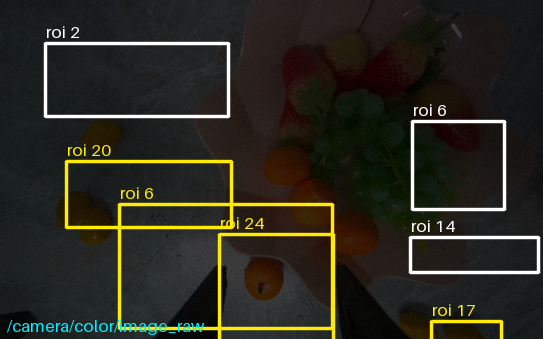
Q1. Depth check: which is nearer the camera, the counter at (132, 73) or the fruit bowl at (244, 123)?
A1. The fruit bowl.

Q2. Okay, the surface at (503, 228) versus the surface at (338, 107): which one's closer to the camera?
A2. The surface at (338, 107).

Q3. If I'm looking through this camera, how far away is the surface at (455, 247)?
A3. 15.6 centimetres.

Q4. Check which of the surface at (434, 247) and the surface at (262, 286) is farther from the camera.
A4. The surface at (262, 286).

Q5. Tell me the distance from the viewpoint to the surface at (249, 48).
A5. 15.7 centimetres.

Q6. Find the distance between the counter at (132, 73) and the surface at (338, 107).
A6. 23.0 centimetres.

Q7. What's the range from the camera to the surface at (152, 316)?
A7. 23.1 centimetres.

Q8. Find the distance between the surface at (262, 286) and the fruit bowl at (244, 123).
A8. 15.3 centimetres.

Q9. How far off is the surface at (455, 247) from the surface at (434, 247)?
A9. 1.4 centimetres.

